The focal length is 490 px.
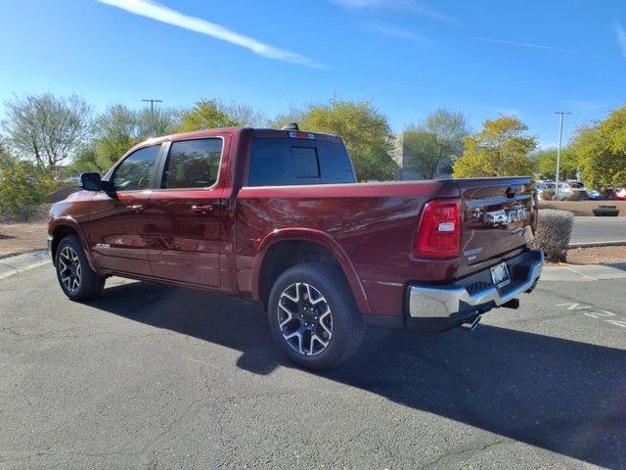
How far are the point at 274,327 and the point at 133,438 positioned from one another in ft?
4.68

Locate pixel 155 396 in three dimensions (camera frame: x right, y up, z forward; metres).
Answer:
(-1.13, -1.15, 3.49)

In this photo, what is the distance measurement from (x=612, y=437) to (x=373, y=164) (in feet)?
101

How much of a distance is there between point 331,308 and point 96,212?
3.29 meters

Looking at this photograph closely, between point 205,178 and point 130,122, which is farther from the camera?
point 130,122

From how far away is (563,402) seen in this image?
3.35 meters

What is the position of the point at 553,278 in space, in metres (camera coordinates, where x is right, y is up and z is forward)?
(3.66, -0.66, 7.41)

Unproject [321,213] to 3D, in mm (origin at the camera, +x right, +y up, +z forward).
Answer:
(62, 156, 3602)

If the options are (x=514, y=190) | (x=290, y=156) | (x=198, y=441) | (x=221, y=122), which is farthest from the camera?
(x=221, y=122)

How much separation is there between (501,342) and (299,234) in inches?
89.8

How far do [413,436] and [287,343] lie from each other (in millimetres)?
1377

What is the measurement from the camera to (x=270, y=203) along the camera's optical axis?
3.90m

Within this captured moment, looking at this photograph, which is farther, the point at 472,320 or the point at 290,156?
the point at 290,156

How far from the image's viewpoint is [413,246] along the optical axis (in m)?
3.20

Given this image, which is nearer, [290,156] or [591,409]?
[591,409]

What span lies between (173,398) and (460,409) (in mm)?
1989

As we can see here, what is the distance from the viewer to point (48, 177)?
608 inches

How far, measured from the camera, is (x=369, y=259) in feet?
11.2

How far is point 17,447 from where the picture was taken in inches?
112

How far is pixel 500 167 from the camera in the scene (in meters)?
28.3

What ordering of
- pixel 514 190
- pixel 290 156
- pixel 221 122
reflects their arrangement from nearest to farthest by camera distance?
pixel 514 190
pixel 290 156
pixel 221 122

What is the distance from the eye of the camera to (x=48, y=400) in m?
3.43

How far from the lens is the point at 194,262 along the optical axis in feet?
14.8
